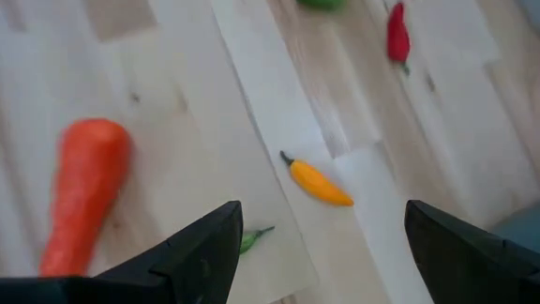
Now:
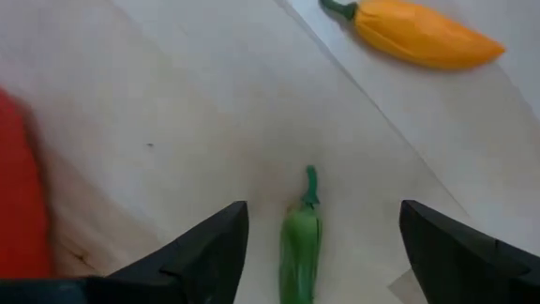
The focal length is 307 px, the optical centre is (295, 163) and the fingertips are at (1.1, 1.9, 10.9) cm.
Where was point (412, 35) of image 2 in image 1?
[311, 182]
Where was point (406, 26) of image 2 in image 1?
[309, 177]
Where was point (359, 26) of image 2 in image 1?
[291, 170]
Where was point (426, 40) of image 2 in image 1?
[315, 186]
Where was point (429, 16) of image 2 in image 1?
[318, 176]
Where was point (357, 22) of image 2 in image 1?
[291, 168]
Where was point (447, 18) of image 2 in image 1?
[327, 180]
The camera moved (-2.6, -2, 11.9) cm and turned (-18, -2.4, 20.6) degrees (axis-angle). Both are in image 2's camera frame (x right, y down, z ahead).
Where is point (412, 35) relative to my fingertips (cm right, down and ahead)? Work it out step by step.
Same point in image 1: (311, 182)
Lens distortion: small
Without the rotation = (311, 182) rotated by (18, 2.4, -20.6) degrees = (313, 76)
Shift in x = 313 - 412 = -99 px
Pixels from centre = 313 - 295 = 18 px
Depth = (focal length * move right - pixels from centre * move ahead) / shift = (307 * (-2.6) - 18 * 11.9) / (-99) = (-798.2 - 214.2) / (-99) = -1012.4 / (-99) = 10.2 cm
Right of the camera = (x - centre x) * depth / focal length = (412 - 295) * 10.2 / 307 = 3.9 cm
Down from the camera = (y - centre y) * depth / focal length = (35 - 163) * 10.2 / 307 = -4.3 cm
From the fingertips = (right, down, depth) - fingertips = (3.9, -4.3, 10.2) - (1.1, 1.9, 10.9) = (2.8, -6.2, -0.7) cm
Between the fingers? no
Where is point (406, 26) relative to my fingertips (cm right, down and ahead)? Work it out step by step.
Same point in image 1: (309, 177)
Lens distortion: small
Without the rotation = (309, 177) rotated by (18, 2.4, -20.6) degrees = (309, 72)
Shift in x = 309 - 406 = -97 px
Pixels from centre = 309 - 295 = 14 px
Depth = (focal length * move right - pixels from centre * move ahead) / shift = (307 * (-2.6) - 14 * 11.9) / (-97) = (-798.2 - 166.6) / (-97) = -964.8 / (-97) = 9.9 cm
Right of the camera = (x - centre x) * depth / focal length = (406 - 295) * 9.9 / 307 = 3.6 cm
Down from the camera = (y - centre y) * depth / focal length = (26 - 163) * 9.9 / 307 = -4.4 cm
From the fingertips = (right, down, depth) - fingertips = (3.6, -4.4, 9.9) - (1.1, 1.9, 10.9) = (2.5, -6.3, -1.0) cm
Between the fingers? no
